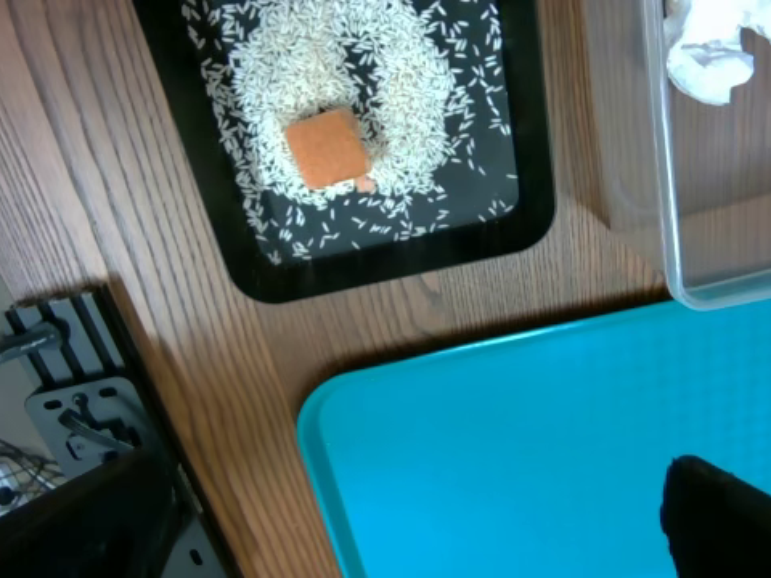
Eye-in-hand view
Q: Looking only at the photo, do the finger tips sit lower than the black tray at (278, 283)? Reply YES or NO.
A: YES.
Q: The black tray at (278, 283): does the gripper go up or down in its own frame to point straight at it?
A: It's down.
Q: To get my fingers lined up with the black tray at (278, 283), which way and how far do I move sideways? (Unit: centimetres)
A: 9 cm left.
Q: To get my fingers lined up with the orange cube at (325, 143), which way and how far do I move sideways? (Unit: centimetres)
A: 5 cm left.
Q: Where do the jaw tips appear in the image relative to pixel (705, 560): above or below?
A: The jaw tips appear above pixel (705, 560) in the image.
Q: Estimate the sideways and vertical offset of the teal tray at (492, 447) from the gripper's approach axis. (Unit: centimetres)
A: The gripper should go 6 cm right and 21 cm down.
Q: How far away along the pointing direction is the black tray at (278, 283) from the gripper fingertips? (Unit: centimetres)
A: Around 22 cm forward.
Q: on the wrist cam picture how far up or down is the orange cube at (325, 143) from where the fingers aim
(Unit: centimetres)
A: 2 cm up relative to the gripper axis.
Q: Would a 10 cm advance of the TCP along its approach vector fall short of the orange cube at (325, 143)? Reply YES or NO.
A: YES
